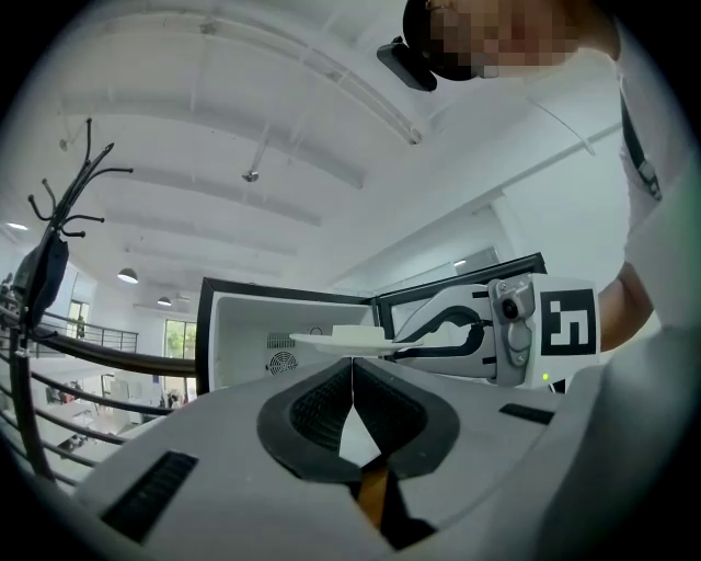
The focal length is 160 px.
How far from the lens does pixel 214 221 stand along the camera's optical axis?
9.886ft

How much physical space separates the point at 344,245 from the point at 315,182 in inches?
54.40

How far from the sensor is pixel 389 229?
8.498 feet

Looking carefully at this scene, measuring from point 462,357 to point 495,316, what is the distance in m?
0.05

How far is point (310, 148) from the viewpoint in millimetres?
2271

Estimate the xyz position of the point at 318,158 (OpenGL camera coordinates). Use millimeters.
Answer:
(-570, 2095, -2447)

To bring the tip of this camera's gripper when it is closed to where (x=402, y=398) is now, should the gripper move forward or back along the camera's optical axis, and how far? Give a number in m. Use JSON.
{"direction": "back", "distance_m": 0.046}

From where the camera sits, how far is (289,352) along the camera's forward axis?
1.682 ft

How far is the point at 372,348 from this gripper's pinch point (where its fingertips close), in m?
0.05

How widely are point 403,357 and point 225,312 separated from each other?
16.35 inches

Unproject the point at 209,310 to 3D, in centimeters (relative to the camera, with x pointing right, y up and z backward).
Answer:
(-27.1, -5.9, -25.8)

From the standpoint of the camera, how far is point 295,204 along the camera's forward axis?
3.28 metres

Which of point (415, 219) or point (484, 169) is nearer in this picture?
point (484, 169)

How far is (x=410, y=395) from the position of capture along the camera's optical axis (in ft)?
0.20

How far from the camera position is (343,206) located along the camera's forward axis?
345.3 cm

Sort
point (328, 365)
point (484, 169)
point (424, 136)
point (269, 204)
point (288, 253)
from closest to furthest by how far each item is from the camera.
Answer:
point (328, 365)
point (484, 169)
point (424, 136)
point (269, 204)
point (288, 253)

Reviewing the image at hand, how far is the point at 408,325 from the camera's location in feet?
0.53

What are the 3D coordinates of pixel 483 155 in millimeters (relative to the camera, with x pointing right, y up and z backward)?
(1637, 1548, -1423)

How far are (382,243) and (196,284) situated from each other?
16.777ft

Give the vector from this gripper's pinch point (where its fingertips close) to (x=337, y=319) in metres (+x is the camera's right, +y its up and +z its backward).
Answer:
(-0.056, -0.090, -0.477)

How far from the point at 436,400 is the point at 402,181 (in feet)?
9.79

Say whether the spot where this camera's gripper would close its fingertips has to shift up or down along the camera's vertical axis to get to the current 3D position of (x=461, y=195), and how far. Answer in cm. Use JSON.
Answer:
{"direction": "up", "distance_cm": 110.4}

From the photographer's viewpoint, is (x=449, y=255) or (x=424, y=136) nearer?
(x=424, y=136)

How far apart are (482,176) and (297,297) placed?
238.0 cm

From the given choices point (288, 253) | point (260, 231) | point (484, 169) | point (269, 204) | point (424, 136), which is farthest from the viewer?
point (288, 253)

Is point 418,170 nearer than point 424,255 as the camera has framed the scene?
Yes

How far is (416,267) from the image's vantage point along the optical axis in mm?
3951
